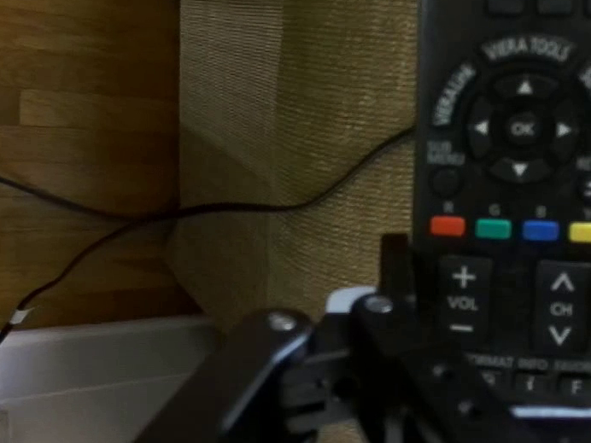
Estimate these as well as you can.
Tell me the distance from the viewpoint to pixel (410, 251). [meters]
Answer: 0.147m
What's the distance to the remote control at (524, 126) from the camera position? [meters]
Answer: 0.137m
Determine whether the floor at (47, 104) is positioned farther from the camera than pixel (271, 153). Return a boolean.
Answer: true
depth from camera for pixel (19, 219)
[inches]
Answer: 38.5in
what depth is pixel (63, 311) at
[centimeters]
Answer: 103.9cm
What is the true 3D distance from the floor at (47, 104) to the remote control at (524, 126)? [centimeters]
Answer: 90.9cm
